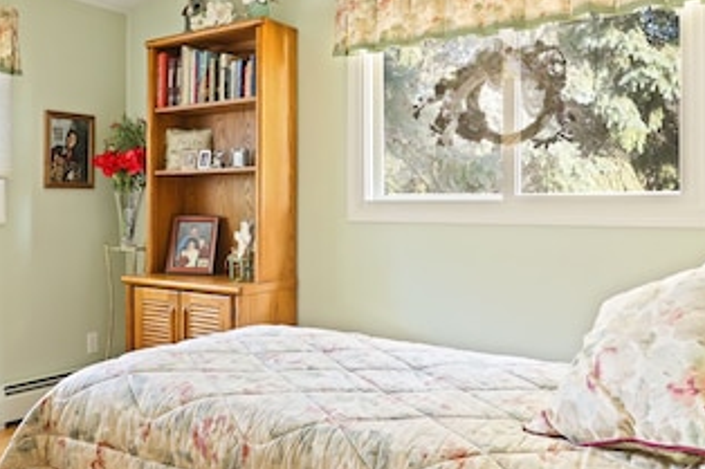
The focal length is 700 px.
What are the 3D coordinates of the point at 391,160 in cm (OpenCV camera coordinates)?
(17, -35, 336)

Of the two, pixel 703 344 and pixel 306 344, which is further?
pixel 306 344

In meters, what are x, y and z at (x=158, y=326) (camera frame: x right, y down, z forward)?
(-0.99, 0.47, 3.44)

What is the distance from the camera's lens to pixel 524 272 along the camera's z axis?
3002mm

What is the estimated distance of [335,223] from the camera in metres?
3.44

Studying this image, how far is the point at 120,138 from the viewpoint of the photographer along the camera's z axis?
3939 millimetres

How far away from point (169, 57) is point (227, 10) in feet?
1.44

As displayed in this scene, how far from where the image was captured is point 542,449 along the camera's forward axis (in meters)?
1.48

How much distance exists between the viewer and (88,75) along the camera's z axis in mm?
3851

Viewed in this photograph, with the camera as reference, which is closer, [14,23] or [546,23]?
[546,23]

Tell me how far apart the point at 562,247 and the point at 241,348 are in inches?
54.1

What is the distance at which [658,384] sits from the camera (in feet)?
4.58

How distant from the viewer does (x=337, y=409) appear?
67.6 inches

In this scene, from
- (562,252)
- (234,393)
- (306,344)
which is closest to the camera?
(234,393)

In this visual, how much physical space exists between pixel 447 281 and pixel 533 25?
1.10 meters

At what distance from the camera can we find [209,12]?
3490 millimetres

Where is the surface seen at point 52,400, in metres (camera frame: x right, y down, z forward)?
(-0.87, 0.48, 1.93)

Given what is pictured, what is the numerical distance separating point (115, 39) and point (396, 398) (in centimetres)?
312

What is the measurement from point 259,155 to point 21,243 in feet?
4.58

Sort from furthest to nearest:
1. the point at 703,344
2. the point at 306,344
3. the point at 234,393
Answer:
1. the point at 306,344
2. the point at 234,393
3. the point at 703,344

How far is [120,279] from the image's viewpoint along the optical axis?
4.12 metres

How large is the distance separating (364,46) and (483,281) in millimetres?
1177

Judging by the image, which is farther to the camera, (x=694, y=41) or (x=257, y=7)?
(x=257, y=7)
